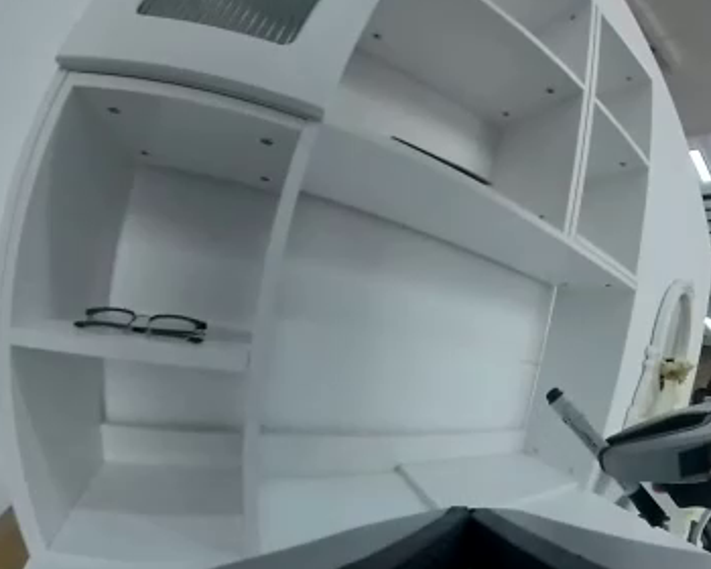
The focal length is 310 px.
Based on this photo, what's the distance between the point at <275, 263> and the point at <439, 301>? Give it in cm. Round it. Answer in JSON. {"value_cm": 42}
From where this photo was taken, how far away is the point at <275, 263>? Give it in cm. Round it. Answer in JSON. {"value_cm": 32}
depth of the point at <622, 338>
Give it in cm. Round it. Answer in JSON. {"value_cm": 51}
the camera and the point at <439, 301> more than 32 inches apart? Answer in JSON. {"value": false}
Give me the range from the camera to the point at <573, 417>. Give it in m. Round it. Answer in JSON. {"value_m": 0.17}
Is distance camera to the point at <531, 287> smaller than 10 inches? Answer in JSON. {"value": false}
